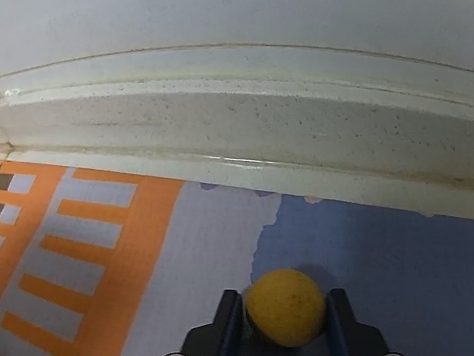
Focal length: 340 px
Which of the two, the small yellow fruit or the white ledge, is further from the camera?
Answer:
white ledge
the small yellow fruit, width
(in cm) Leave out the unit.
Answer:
2.8
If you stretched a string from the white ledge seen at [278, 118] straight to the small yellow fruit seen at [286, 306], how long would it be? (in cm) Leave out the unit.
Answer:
9.5
